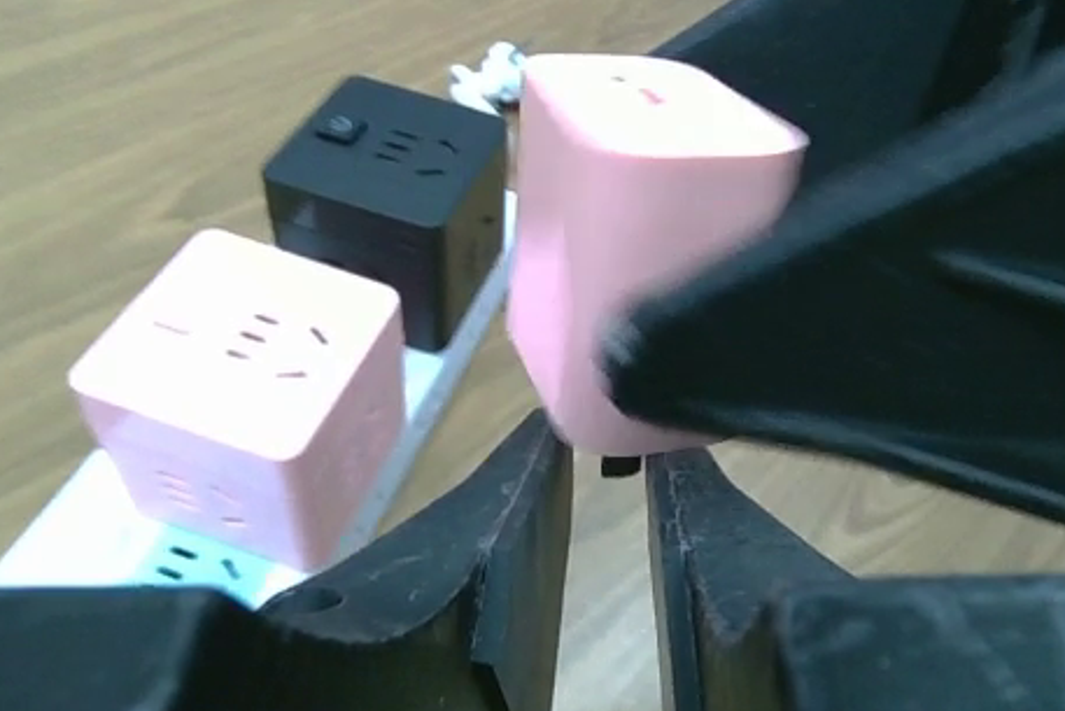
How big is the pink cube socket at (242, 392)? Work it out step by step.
Real size ≈ 8.1 cm
Opposite edges: (96, 341), (391, 444)
Size in the image = √((391 - 96)² + (444 - 341)²) = 312 px
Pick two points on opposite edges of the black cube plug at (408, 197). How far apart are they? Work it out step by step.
Real size ≈ 7.7 cm
Opposite edges: (307, 121), (495, 263)
Size in the image = √((495 - 307)² + (263 - 121)²) = 236 px
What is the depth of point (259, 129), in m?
0.411
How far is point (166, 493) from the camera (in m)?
0.237
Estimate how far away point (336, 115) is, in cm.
28.7
